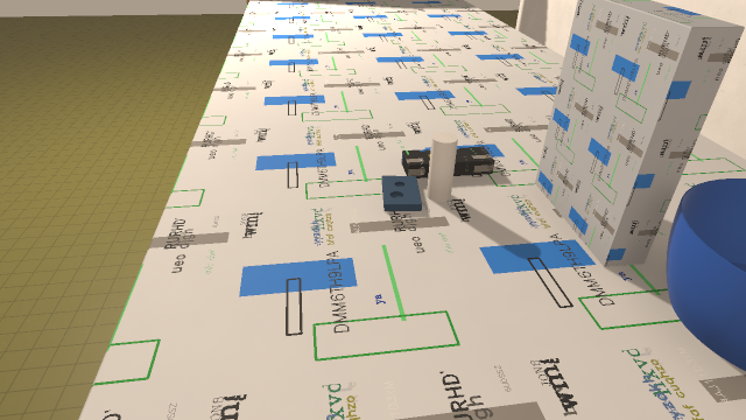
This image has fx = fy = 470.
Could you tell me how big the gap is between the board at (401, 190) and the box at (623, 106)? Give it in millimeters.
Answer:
138
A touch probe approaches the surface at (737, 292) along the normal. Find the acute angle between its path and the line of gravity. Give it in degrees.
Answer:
86
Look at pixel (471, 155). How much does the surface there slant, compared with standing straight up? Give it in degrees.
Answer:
89
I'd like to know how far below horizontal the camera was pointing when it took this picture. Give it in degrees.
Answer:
33
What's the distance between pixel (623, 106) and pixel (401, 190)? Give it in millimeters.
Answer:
223
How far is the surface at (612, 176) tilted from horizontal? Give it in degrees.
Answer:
90
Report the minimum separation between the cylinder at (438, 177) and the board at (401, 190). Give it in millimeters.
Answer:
9
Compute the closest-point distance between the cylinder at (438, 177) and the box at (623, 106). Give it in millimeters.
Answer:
104
